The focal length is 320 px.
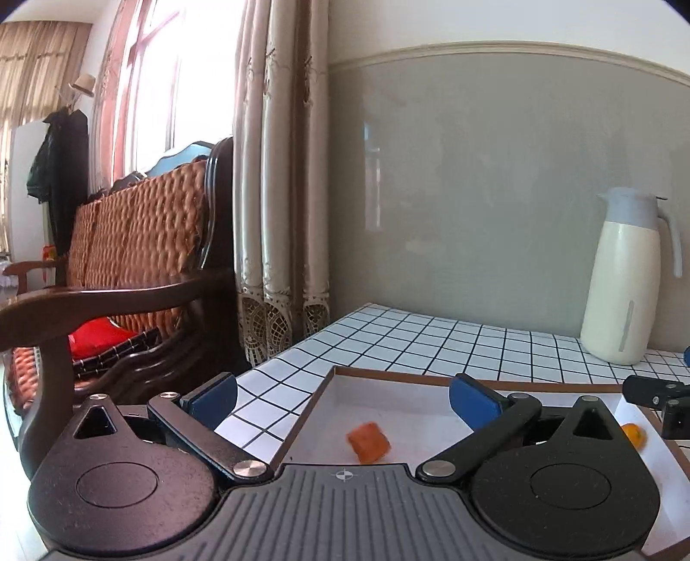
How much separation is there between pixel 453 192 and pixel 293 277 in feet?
1.178

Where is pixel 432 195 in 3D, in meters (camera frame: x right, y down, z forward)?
(0.168, -0.196, 0.579)

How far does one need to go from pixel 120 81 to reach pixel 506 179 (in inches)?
78.53

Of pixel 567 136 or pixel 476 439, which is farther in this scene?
pixel 567 136

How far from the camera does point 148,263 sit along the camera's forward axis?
799mm

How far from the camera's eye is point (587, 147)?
40.5 centimetres

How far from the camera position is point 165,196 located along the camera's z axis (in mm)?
784

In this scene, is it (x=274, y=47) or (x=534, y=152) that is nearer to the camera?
(x=534, y=152)

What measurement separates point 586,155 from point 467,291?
0.357m

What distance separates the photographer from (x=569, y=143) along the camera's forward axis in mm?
422

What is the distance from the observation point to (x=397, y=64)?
0.544 metres

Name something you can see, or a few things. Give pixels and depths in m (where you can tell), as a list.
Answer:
- grey lid [631, 207]
- wooden wicker-back bench [130, 259]: 0.882 m

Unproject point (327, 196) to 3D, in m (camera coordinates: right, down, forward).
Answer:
(-0.036, -0.206, 0.635)

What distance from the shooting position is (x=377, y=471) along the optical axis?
0.061m

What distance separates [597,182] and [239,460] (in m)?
0.632

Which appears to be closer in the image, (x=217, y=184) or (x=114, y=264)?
(x=217, y=184)

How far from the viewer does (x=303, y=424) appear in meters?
0.238

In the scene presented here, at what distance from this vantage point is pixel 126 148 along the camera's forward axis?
4.518ft
